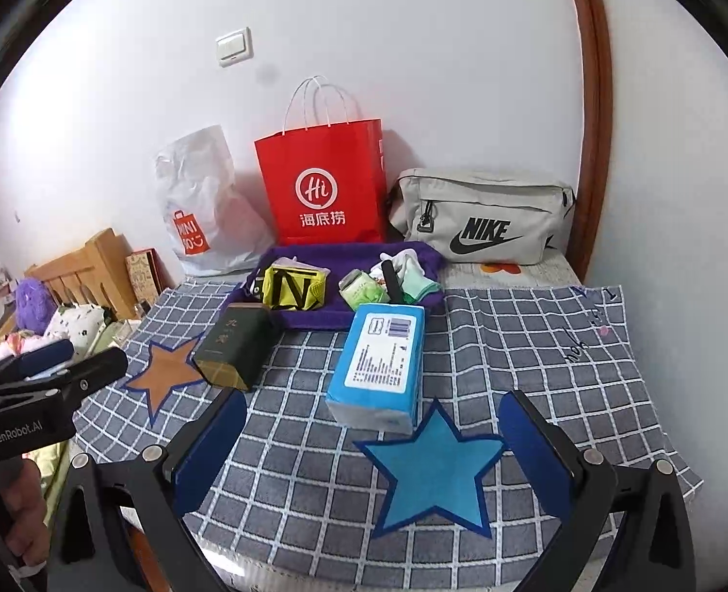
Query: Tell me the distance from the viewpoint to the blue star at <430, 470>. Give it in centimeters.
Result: 26.3 centimeters.
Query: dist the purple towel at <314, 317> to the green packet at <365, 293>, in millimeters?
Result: 87 millimeters.
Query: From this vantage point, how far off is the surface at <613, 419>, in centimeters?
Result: 25.0 centimeters.
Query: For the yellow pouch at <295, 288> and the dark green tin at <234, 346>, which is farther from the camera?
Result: The yellow pouch.
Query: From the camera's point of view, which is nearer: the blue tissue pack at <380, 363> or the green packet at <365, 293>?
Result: The blue tissue pack.
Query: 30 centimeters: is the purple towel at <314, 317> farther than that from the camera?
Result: Yes.
